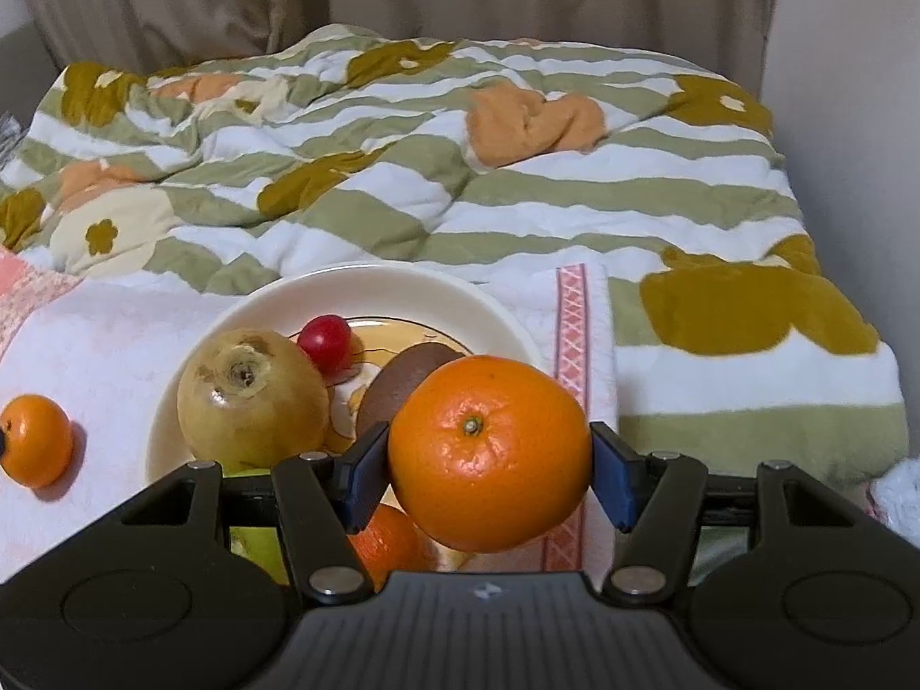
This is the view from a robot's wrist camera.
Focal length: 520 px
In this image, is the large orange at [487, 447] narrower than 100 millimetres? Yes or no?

yes

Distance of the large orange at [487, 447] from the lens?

Depth: 112 millimetres.

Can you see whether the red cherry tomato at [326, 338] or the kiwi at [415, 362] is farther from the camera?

The red cherry tomato is the farther one.

